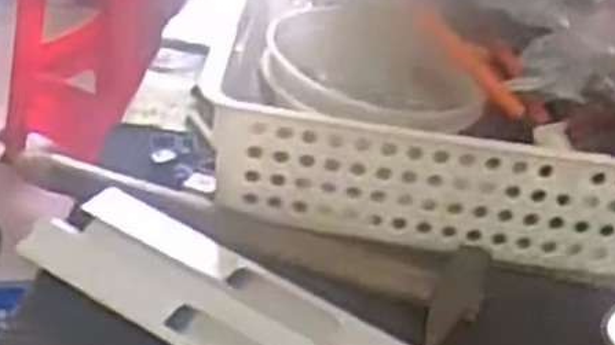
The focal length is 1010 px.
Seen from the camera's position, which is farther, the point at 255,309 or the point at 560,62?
the point at 560,62

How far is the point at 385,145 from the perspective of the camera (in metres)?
0.546

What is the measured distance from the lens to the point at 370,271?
21.83 inches

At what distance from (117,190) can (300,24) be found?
18.4cm

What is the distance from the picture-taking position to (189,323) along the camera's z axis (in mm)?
499

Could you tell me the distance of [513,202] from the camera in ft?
1.861

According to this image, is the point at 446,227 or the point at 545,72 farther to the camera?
the point at 545,72

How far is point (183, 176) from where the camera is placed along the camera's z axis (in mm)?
609

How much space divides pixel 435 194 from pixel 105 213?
18.2cm

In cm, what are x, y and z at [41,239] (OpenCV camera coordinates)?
(-13.8, 3.5, 52.8)

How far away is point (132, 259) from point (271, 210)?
0.315ft

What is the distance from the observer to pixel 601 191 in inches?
21.98

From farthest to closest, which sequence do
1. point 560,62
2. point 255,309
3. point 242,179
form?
1. point 560,62
2. point 242,179
3. point 255,309

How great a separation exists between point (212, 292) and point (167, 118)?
0.191 m

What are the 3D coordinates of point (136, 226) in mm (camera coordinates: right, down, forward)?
(-91, 28, 542)

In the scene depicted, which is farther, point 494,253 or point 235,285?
point 494,253

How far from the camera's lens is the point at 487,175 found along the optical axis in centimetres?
55.8

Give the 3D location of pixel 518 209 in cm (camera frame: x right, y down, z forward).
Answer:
(11.8, 2.1, 57.0)

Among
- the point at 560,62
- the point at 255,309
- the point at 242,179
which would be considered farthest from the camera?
the point at 560,62

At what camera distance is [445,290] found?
54.6 cm

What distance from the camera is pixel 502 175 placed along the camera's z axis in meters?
0.557

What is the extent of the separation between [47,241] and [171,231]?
0.064 metres
